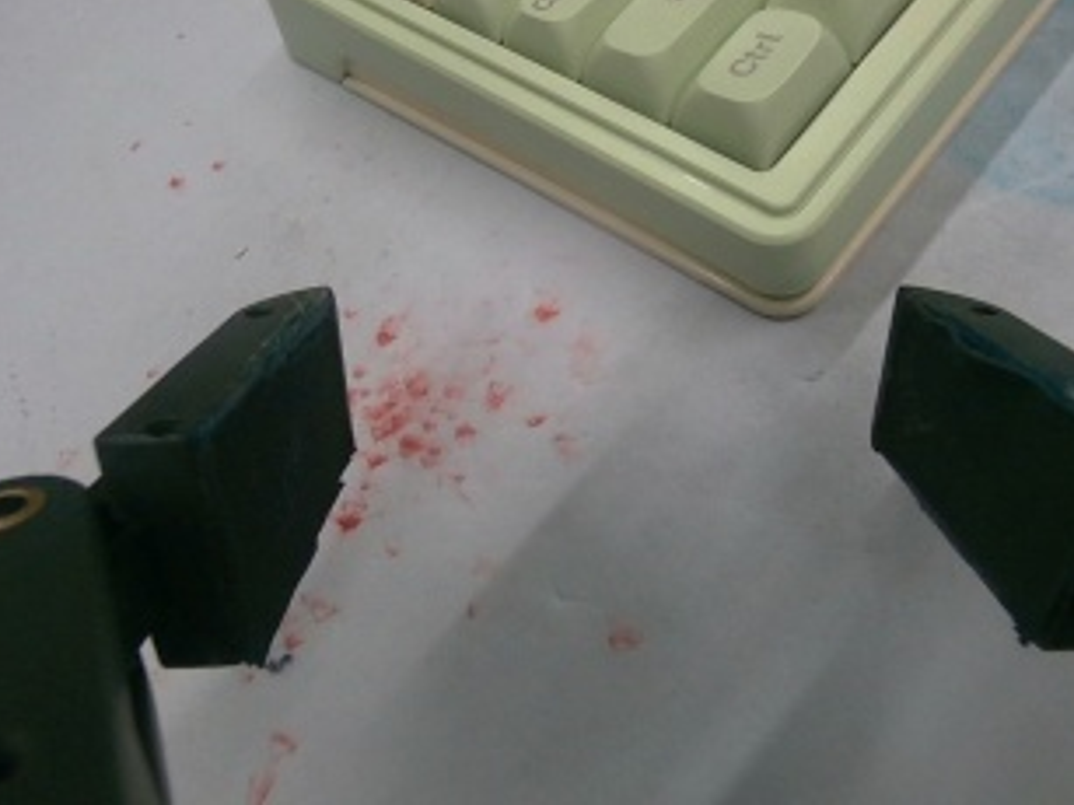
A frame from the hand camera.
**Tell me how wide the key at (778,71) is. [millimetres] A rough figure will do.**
about 22 millimeters

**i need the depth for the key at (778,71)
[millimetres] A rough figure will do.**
about 108 millimeters

